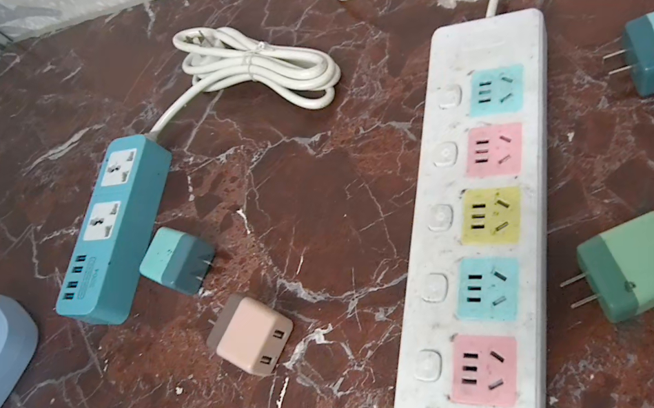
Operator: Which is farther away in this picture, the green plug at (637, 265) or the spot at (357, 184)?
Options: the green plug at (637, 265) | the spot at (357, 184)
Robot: the spot at (357, 184)
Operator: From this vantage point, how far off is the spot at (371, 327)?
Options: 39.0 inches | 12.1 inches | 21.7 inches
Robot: 12.1 inches
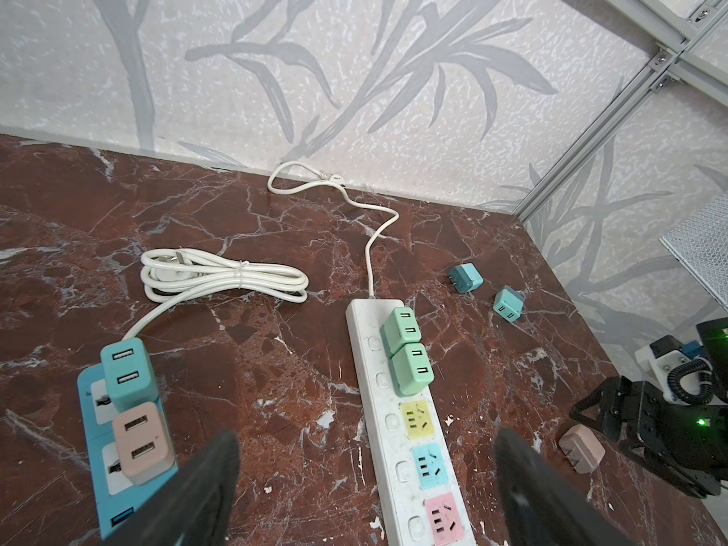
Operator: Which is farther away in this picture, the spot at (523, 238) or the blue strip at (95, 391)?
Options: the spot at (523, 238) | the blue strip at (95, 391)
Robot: the spot at (523, 238)
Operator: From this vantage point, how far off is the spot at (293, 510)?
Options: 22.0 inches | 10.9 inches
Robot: 10.9 inches
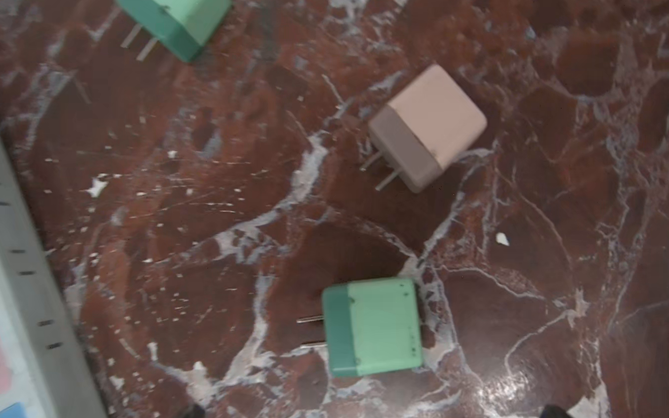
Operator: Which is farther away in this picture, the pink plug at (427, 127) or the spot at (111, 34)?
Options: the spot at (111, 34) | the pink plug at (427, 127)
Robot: the spot at (111, 34)
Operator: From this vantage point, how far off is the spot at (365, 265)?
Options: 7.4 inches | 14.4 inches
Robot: 7.4 inches
